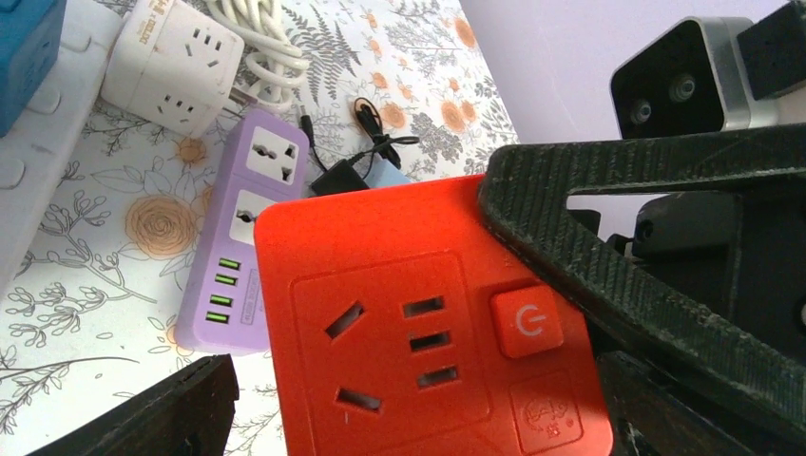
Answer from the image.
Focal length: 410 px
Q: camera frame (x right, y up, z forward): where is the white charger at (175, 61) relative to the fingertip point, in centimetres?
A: (-12.7, 12.5, 12.7)
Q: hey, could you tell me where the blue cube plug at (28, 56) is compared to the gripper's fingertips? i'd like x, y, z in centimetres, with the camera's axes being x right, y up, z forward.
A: (-15.4, 10.3, 7.0)
